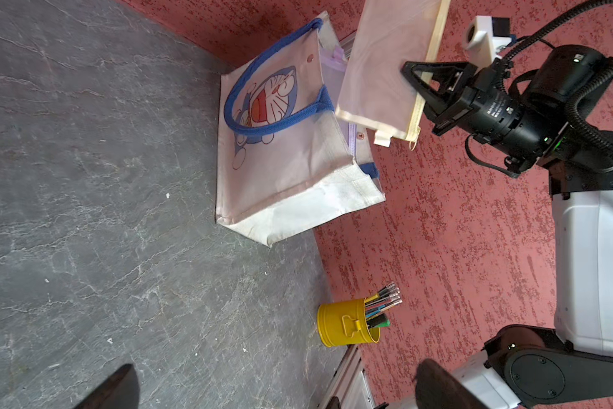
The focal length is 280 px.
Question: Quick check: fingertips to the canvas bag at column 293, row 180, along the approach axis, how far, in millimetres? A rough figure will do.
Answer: 322 mm

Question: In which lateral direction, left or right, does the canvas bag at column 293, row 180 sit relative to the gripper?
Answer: Right

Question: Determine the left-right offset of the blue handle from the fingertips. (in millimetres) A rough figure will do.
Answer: Right 57 mm

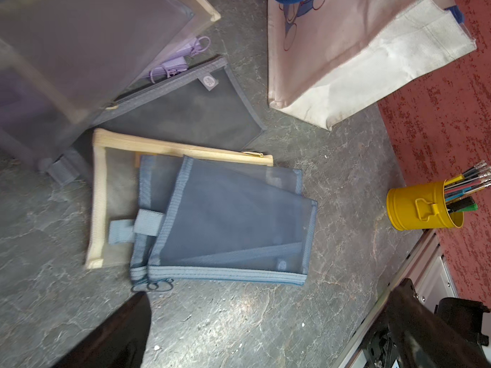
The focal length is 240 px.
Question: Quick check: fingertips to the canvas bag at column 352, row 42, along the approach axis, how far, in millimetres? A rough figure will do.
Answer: 257 mm

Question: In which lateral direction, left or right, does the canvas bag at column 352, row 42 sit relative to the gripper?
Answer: Right

